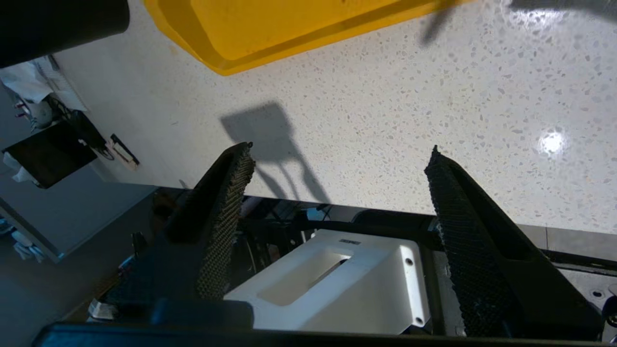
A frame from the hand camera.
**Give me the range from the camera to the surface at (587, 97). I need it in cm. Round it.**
Depth: 18 cm.

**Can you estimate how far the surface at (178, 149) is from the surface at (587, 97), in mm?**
I get 481 mm.

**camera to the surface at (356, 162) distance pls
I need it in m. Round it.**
It's roughly 0.31 m from the lens.

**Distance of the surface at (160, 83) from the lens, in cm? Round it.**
About 42 cm.

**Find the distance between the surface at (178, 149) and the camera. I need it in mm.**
Approximately 488 mm.

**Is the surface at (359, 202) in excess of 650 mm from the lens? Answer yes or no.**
no

